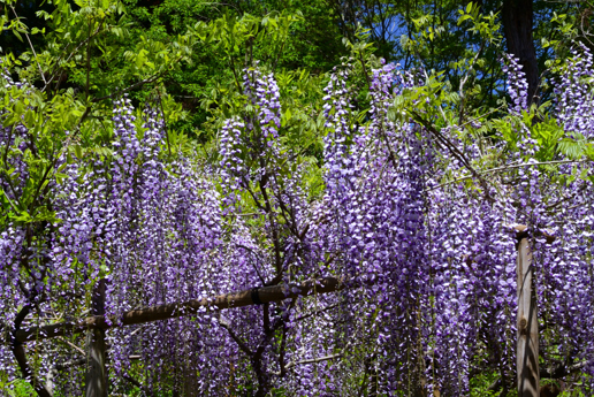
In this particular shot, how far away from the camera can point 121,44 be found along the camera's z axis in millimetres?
11177

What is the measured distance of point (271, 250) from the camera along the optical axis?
483cm

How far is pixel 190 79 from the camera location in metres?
14.1

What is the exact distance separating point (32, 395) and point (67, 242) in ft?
7.98

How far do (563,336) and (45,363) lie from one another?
323 centimetres

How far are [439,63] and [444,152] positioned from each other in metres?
12.1

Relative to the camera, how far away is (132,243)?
4.57 metres

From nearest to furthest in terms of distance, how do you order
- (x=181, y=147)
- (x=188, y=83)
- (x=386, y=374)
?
1. (x=386, y=374)
2. (x=181, y=147)
3. (x=188, y=83)

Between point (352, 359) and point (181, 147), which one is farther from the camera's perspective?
point (181, 147)

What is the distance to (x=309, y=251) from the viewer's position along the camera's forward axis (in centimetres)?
436

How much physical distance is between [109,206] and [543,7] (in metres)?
12.5

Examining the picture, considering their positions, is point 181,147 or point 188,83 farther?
point 188,83

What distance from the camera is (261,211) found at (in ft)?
15.2

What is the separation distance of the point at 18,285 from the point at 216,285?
3.62 feet

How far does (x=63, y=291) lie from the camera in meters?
4.57

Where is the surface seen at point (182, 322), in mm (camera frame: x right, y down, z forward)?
(-637, 691, 4665)

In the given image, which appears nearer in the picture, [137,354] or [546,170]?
[546,170]

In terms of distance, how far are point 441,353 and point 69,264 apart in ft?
6.72

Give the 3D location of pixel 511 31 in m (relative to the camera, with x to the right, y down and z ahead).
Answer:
(3.03, -2.35, 12.27)

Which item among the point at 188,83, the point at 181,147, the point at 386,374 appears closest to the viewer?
the point at 386,374

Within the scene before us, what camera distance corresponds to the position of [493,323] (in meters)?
4.25

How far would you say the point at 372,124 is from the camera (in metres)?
4.06

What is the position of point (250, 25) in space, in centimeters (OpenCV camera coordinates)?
(-24, -87, 430)
